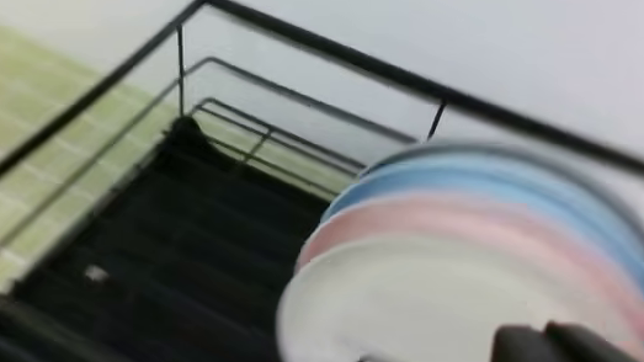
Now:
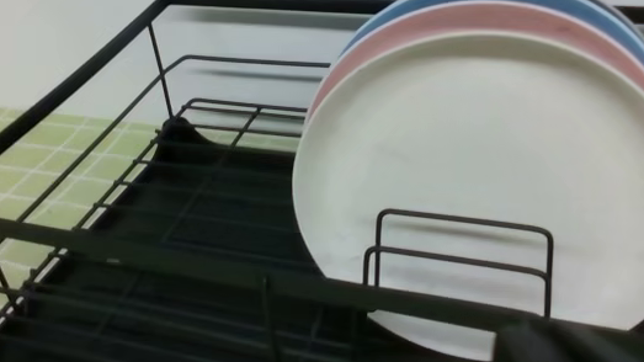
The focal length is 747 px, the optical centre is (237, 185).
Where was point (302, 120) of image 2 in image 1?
[309, 151]
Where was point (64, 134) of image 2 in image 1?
[70, 91]
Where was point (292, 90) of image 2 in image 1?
[307, 120]
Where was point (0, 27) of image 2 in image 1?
out of view
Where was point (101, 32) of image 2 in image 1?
[131, 4]
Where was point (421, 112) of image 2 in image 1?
[423, 287]
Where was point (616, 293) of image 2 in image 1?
out of view
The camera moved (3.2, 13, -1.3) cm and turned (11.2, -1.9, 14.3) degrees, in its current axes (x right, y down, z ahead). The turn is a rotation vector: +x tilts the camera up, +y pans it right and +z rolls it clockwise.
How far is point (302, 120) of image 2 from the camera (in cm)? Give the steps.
Same point in image 1: (309, 151)
Lens distortion: small
Without the rotation = (309, 151) rotated by (-11.2, 1.9, -14.3) degrees = (342, 276)
Parallax in y = 276 - 120 = 156 px
Pixels from centre = 276 - 185 = 91 px
Depth = (focal length · move down - pixels from centre · move ahead) / parallax = (747 · 13 - 91 · (-1.3)) / 156 = (9711 - (-118.3)) / 156 = 9829.3 / 156 = 63.0 cm
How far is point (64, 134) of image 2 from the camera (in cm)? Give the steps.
Same point in image 1: (70, 91)
Lens distortion: small
Without the rotation = (70, 91) rotated by (-11.2, 1.9, -14.3) degrees = (96, 277)
Parallax in y = 277 - 134 = 143 px
Pixels from centre = 277 - 185 = 92 px
Depth = (focal length · move down - pixels from centre · move ahead) / parallax = (747 · 13 - 92 · (-1.3)) / 143 = (9711 - (-119.6)) / 143 = 9830.6 / 143 = 68.7 cm
